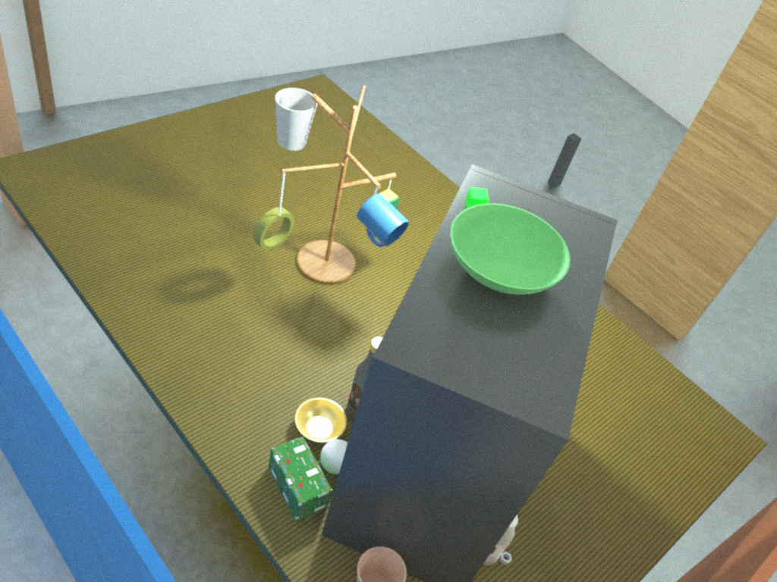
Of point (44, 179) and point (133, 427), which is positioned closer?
point (44, 179)

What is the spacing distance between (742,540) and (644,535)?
30.7 cm

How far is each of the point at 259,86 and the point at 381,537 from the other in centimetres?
277.4

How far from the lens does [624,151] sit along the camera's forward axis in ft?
12.460

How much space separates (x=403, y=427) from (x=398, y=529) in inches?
11.14

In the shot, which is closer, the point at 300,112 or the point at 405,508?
the point at 405,508

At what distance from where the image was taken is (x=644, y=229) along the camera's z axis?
2819 millimetres

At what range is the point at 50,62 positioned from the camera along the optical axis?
9.832 feet

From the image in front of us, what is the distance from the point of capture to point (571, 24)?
4.576 metres

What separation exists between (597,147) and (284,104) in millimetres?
2566

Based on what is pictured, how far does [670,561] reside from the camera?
221.7 centimetres

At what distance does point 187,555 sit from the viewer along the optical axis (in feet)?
6.395

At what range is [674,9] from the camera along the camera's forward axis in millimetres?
3966

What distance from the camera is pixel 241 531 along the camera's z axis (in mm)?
2023

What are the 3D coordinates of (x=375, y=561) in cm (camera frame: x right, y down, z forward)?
(-2.2, 47.9, 128.7)

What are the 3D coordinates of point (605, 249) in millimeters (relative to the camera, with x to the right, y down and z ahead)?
(363, -69, 1218)

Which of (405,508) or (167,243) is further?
(167,243)
